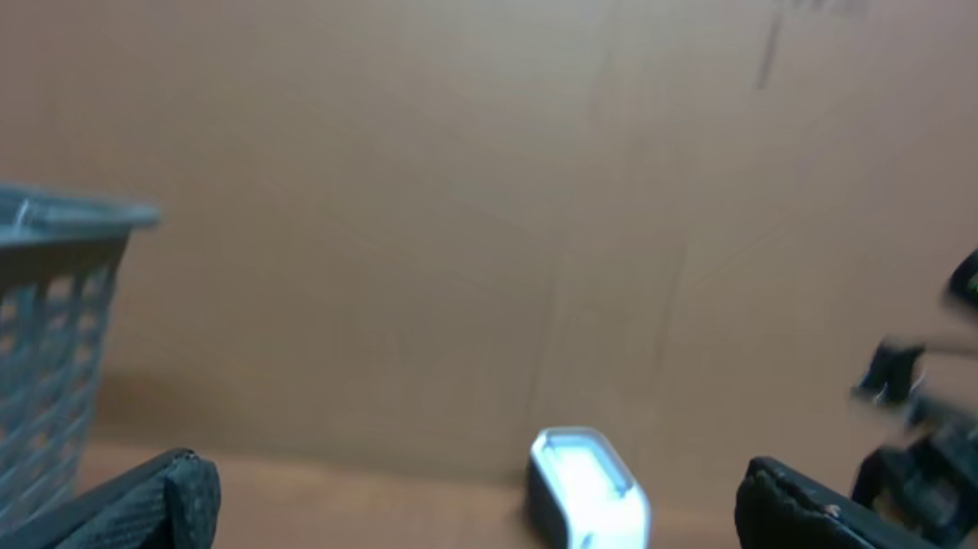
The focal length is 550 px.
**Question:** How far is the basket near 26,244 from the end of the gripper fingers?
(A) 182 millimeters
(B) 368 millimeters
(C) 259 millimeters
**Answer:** (C)

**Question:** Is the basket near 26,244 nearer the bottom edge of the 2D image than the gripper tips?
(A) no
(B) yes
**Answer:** (A)

